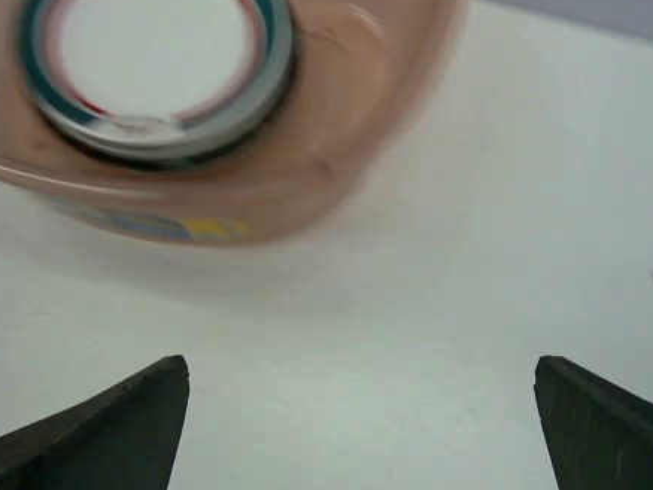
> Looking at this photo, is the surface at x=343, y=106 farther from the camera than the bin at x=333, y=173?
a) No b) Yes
b) Yes
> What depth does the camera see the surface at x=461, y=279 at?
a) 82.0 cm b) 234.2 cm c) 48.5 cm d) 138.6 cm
c) 48.5 cm
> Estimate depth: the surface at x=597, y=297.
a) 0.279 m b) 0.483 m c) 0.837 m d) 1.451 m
b) 0.483 m
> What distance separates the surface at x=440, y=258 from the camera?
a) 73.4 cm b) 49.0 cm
b) 49.0 cm
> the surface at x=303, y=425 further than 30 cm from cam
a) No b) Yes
b) Yes
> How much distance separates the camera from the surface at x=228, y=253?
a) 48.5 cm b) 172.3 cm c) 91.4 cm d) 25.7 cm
a) 48.5 cm
